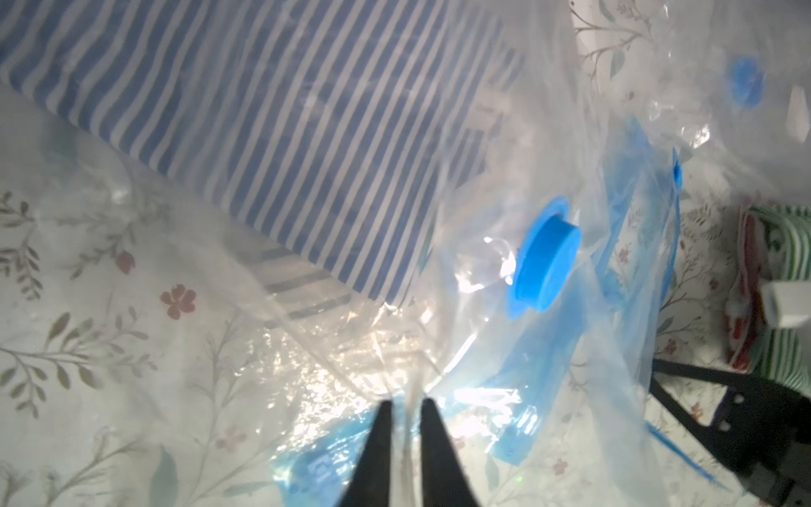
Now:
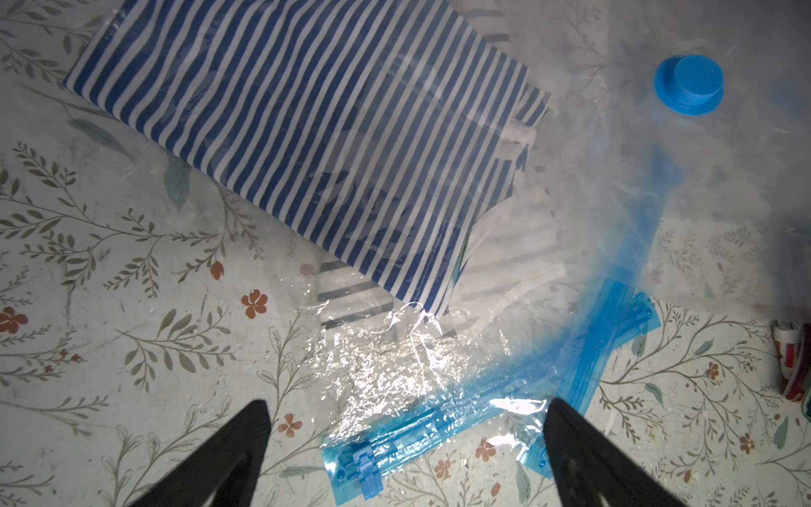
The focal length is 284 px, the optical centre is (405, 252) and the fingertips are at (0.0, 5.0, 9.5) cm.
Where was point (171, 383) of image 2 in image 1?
[70, 404]
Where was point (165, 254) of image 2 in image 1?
[48, 243]
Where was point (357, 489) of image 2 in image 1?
[313, 501]
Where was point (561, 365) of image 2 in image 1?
[532, 352]
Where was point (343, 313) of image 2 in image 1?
[291, 308]
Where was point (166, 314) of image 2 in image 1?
[55, 320]
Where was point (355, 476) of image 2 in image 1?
[311, 489]
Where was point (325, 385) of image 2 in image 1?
[273, 392]
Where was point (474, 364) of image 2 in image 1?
[443, 358]
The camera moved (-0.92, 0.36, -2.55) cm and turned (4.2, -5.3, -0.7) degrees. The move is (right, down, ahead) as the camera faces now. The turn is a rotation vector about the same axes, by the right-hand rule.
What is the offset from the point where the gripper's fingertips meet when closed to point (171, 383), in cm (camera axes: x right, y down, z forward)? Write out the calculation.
Same point in image 1: (70, 404)
Lens distortion: small
Without the rotation = (70, 404) rotated by (-4.2, 5.3, 0.7) degrees = (114, 411)
Disparity in x = 114 − 171 = -57 px
Pixels from centre = 114 − 405 = -291 px
Depth = (focal length × move right − pixels from centre × move ahead) ÷ disparity = (284 × (-0.92) − (-291) × (-2.55)) ÷ (-57) = (-261.28 − 742.05) ÷ (-57) = -1003.33 ÷ (-57) = 17.6 cm
Right of the camera ≈ -14.5 cm
Down from the camera ≈ 7.6 cm
From the fingertips = (right, down, depth) − fingertips = (-14.5, 7.6, 17.6) − (0.0, 5.0, 9.5) = (-14.5, 2.6, 8.1) cm
Between the fingers? no
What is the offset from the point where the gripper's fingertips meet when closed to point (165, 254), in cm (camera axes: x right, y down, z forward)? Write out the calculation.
Same point in image 1: (48, 243)
Lens distortion: small
Without the rotation = (48, 243) rotated by (-4.2, 5.3, 0.7) degrees = (109, 260)
Disparity in x = 109 − 165 = -56 px
Pixels from centre = 109 − 405 = -296 px
Depth = (focal length × move right − pixels from centre × move ahead) ÷ disparity = (284 × (-0.92) − (-296) × (-2.55)) ÷ (-56) = (-261.28 − 754.8) ÷ (-56) = -1016.08 ÷ (-56) = 18.1 cm
Right of the camera = (x − centre x) × depth ÷ focal length = (165 − 405) × 18.1 ÷ 284 = -15.3 cm
Down from the camera = (y − centre y) × depth ÷ focal length = (254 − 252) × 18.1 ÷ 284 = 0.1 cm
From the fingertips = (right, down, depth) − fingertips = (-15.3, 0.1, 18.1) − (0.0, 5.0, 9.5) = (-15.3, -4.9, 8.6) cm
Between the fingers? no
